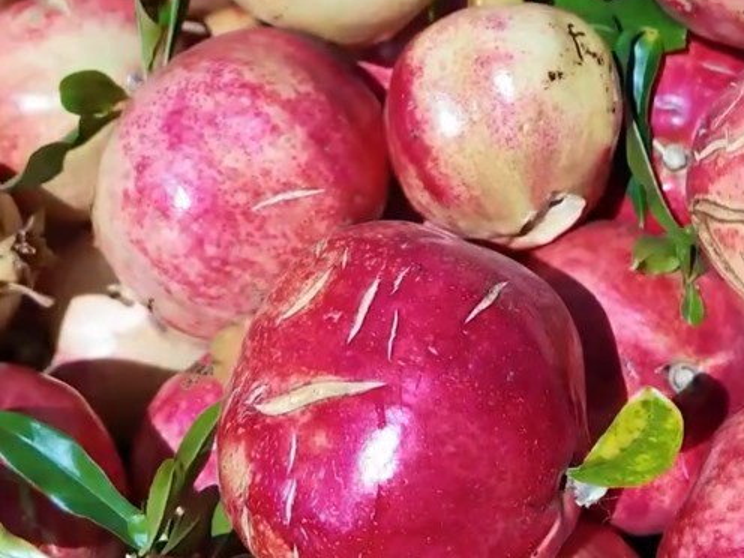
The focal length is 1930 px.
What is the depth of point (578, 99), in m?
0.508
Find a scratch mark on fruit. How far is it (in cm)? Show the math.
Location: (317, 395)
Opposite edges: (255, 408), (383, 380)
Size in pixels = √((383 − 255)² + (408 − 380)²) = 131 px
Actual size ≈ 3.0 cm
Distance from the camera = focal length × actual size / size in pixels = 1930 × 3.0 / 131 = 44.2 cm
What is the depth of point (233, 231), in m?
0.500
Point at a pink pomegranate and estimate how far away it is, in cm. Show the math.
Location: (234, 174)
Opposite edges: (126, 285), (342, 60)
Size in pixels = √((342 − 126)² + (285 − 60)²) = 312 px
Actual size ≈ 8.2 cm
Distance from the camera = focal length × actual size / size in pixels = 1930 × 8.2 / 312 = 50.7 cm
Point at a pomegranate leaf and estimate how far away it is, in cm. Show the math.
Location: (632, 447)
Opposite edges: (578, 498), (675, 405)
Size in pixels = √((675 − 578)² + (498 − 405)²) = 134 px
Actual size ≈ 3.0 cm
Distance from the camera = focal length × actual size / size in pixels = 1930 × 3.0 / 134 = 43.2 cm
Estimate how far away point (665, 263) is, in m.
0.499
